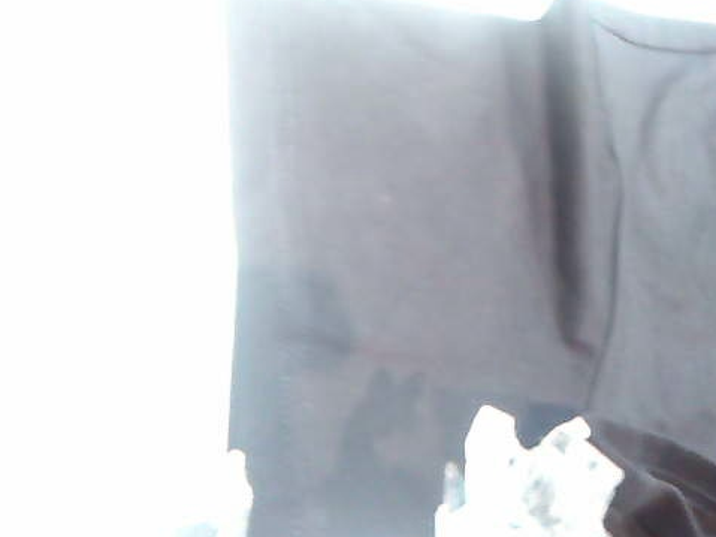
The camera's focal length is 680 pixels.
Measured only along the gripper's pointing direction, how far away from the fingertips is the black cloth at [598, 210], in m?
~0.17 m

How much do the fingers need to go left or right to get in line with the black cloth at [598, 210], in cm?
8 cm right

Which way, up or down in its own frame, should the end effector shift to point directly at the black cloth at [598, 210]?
down

